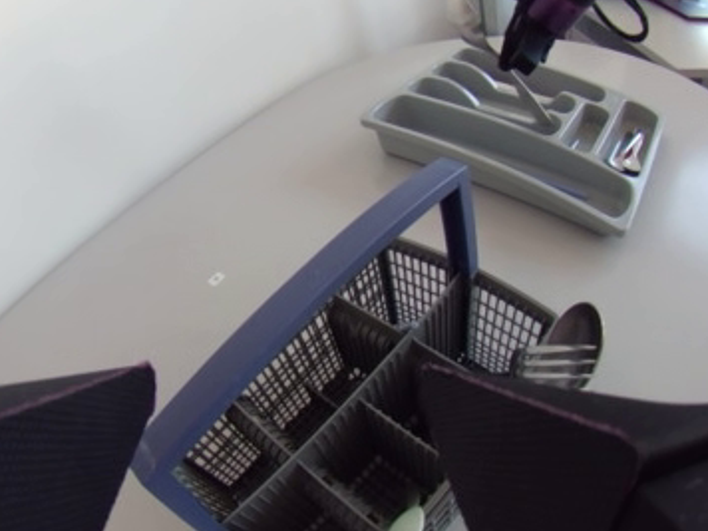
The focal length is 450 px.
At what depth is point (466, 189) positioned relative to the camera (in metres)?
0.232

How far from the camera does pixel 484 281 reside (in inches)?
11.35

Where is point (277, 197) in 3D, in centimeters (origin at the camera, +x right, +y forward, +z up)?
(-10.0, 58.2, 8.9)

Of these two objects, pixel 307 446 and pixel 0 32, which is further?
pixel 0 32

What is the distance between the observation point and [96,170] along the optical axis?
594 mm

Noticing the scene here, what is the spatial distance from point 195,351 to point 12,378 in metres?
0.274

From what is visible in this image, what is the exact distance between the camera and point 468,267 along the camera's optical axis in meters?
0.281

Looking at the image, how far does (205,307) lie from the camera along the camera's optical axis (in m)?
0.474

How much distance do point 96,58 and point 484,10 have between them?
2.498 ft

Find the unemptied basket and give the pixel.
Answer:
[267,386]

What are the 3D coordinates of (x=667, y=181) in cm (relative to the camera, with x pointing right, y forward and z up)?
(40.8, 47.1, 10.2)

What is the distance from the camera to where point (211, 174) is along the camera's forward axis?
2.172 ft

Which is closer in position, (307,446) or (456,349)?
(307,446)

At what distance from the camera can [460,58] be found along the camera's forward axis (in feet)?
2.229

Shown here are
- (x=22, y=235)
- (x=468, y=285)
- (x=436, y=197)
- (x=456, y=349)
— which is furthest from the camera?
(x=22, y=235)

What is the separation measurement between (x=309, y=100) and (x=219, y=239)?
354 mm

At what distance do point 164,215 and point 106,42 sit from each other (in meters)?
0.279

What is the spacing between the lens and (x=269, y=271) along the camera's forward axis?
0.494 meters
